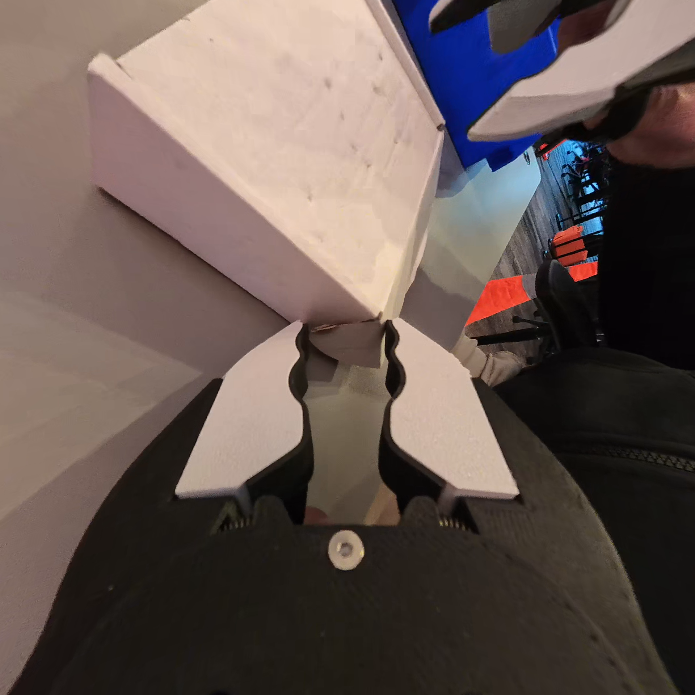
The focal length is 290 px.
I need to know if the spot at pixel <116, 404> is closer than 200 mm to the camera.
a: Yes
b: No
a
I need to know if the spot at pixel <19, 16> is closer than 49 mm to the camera.
a: Yes
b: No
b
I need to know if the spot at pixel <166, 272> is closer than 90 mm to the camera.
a: No
b: Yes
a
I need to know if the spot at pixel <420, 207> is closer than 120 mm to the camera.
a: No
b: Yes
a
I need to know if the spot at pixel <400, 180> is closer than 300 mm to the camera.
a: No
b: Yes
b
I need to know if the spot at pixel <684, 227> is closer than 100 mm to the camera.
a: No
b: Yes
a
Can you tell how far the spot at pixel <540, 236> is from the camera?
a: 6222 mm
b: 3407 mm
b
